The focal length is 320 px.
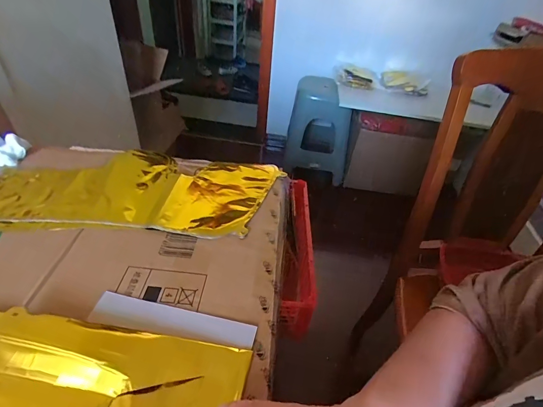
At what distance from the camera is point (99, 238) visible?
0.40 m

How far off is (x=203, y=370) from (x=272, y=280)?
0.418 feet

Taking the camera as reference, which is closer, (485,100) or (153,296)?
(153,296)

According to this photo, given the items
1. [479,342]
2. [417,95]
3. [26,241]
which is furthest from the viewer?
[417,95]

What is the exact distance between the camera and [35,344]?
0.28m

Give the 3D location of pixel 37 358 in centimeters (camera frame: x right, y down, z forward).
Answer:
(-19.7, 13.1, 27.1)

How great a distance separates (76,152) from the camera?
21.98 inches

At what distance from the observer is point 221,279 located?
1.205 ft

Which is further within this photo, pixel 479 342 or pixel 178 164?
pixel 178 164

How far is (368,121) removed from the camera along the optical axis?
1.84 meters

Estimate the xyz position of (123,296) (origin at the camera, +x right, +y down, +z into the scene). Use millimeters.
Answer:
(-156, 99, 338)

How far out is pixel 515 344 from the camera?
9.80 inches

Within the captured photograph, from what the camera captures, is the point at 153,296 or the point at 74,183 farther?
the point at 74,183

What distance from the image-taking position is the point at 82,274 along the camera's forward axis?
35.7 cm

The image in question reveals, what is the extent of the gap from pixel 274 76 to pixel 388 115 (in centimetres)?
84.2

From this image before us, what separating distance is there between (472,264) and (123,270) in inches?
36.45

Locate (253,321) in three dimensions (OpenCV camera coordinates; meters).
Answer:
(-0.018, 0.126, 0.331)

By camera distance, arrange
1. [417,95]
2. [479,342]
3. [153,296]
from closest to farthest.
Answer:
[479,342] < [153,296] < [417,95]

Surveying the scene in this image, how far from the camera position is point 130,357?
28.0 cm

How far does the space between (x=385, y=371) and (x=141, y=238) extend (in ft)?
1.04

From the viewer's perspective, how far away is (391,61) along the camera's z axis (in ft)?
7.99

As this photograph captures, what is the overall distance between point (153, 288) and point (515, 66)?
853 millimetres

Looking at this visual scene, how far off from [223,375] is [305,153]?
81.90 inches
